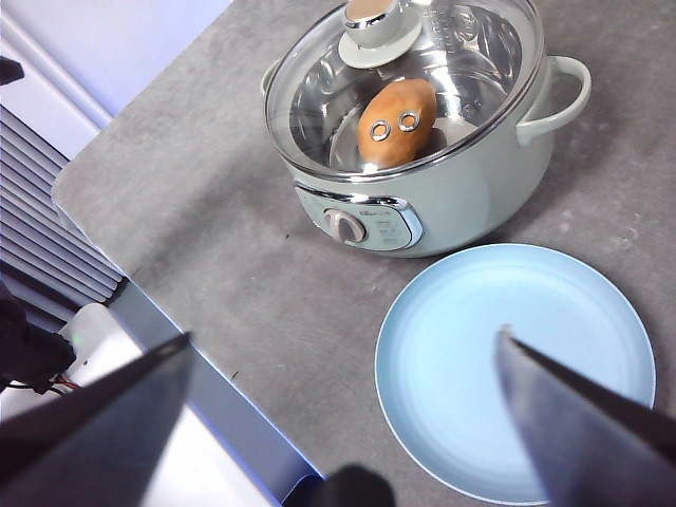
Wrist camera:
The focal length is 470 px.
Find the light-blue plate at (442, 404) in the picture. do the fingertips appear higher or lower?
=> higher
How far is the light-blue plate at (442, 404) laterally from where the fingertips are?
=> 77 mm right
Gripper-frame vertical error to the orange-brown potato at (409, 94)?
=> 50 mm up
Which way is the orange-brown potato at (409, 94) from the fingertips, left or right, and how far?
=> 57 mm right
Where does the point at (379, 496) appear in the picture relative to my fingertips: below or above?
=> below
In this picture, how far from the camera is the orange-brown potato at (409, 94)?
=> 426 mm
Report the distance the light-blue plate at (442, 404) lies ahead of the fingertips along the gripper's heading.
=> 196 mm
